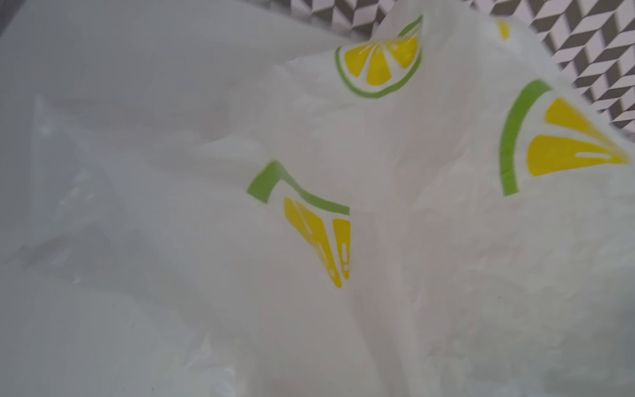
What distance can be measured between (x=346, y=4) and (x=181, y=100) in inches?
8.23

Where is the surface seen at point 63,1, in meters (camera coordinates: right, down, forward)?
(-0.232, -0.168, 0.371)

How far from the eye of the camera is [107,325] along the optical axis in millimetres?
253

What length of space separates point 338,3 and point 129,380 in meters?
0.398

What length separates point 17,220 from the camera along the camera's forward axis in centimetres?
27.9

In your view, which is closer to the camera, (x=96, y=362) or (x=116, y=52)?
(x=96, y=362)

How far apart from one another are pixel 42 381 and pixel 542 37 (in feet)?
1.816

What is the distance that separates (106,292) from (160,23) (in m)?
0.255

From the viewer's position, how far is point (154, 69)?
34.9cm

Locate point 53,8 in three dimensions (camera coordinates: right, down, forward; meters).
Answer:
(-0.238, -0.159, 0.366)

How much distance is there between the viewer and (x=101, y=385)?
0.779 ft

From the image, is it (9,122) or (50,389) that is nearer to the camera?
(50,389)

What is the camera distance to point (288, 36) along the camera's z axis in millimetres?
389

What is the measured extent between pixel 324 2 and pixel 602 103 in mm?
395

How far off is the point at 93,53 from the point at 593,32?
51.8 cm

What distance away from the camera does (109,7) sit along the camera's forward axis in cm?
37.4

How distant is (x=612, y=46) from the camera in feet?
1.112

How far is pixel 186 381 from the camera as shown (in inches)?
9.49

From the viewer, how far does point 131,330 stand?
0.828 ft

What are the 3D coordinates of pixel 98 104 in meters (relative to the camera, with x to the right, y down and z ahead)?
(-0.187, -0.073, 0.326)

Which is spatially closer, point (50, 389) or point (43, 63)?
point (50, 389)
